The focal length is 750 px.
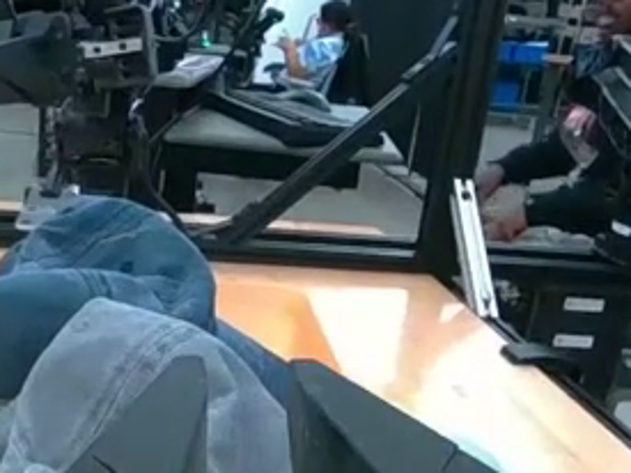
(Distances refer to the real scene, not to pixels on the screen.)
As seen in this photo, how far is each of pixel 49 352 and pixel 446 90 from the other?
0.60 metres

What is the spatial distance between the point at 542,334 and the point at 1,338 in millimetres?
696

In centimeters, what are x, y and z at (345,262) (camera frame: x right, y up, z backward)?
(2.7, -2.9, -81.8)

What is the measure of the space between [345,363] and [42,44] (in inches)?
12.88

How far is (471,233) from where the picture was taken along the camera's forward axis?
782mm

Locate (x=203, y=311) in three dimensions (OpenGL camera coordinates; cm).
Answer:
(-6.1, -4.0, -39.7)

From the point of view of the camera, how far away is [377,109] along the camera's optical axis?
2.584 feet

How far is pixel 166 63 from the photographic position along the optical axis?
1.816ft

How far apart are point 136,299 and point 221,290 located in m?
0.17

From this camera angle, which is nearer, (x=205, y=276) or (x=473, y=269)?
(x=205, y=276)

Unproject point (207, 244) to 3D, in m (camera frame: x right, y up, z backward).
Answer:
(-0.114, -0.008, -0.770)

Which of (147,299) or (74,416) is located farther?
(147,299)

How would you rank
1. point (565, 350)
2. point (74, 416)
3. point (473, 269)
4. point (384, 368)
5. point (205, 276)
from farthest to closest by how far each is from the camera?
point (565, 350), point (473, 269), point (384, 368), point (205, 276), point (74, 416)

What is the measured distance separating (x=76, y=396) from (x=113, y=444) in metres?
0.20

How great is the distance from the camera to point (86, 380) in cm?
25.9

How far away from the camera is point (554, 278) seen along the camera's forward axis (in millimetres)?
872

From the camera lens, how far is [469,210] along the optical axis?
794 mm

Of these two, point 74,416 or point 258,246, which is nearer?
point 74,416

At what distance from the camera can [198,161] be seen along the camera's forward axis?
112.4cm

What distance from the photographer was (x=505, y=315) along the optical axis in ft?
2.88

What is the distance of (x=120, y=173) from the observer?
0.73m

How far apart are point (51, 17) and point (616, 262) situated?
681mm

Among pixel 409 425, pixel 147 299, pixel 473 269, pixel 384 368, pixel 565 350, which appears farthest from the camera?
pixel 565 350
